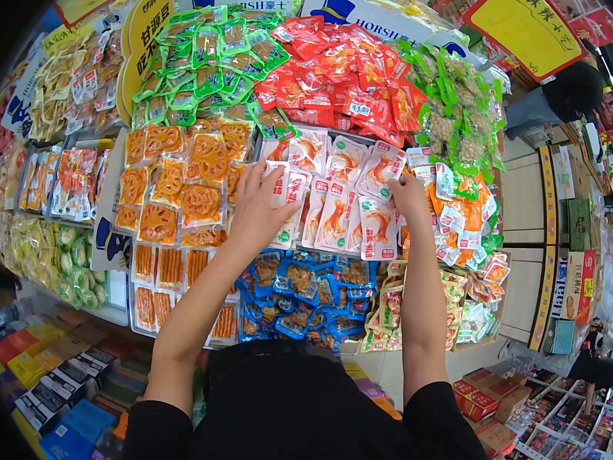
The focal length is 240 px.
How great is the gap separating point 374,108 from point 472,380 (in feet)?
7.713

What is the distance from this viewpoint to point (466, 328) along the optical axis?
22.85 inches

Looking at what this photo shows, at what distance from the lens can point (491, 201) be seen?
46.3cm

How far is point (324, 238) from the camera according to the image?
42.9 cm

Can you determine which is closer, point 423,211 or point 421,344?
point 421,344

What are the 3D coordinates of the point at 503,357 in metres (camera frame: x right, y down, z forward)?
(2.196, 1.440, 1.675)

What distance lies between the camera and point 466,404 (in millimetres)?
1198

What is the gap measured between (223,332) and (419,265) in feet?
1.504

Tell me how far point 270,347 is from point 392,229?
0.339m

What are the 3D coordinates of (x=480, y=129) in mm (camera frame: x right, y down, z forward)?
(387, -237, 395)

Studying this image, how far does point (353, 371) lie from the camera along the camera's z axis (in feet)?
4.112

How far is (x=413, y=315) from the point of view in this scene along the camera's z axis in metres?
0.332

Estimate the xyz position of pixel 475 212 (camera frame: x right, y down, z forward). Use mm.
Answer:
(394, -47, 451)

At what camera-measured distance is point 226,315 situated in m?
0.511

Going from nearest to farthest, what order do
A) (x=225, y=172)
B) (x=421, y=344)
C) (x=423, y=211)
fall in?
1. (x=421, y=344)
2. (x=423, y=211)
3. (x=225, y=172)

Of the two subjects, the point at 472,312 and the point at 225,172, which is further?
the point at 472,312

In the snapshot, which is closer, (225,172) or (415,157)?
(225,172)

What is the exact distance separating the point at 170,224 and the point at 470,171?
2.071ft

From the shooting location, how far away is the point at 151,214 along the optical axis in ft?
1.234

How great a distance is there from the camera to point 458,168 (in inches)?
16.92

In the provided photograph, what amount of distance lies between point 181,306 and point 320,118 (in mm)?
417

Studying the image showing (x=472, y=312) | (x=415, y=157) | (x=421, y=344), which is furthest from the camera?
(x=472, y=312)

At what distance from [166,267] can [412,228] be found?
1.678ft
